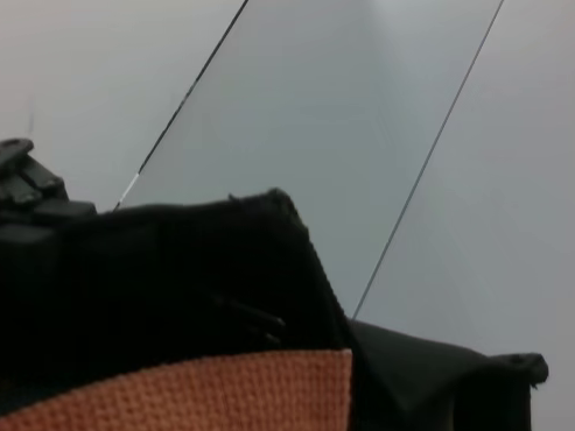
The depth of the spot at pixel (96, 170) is 0.893 metres.
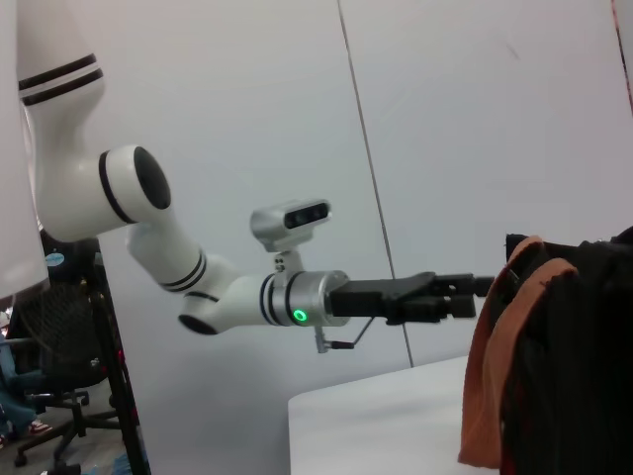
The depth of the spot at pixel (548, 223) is 0.899 metres.
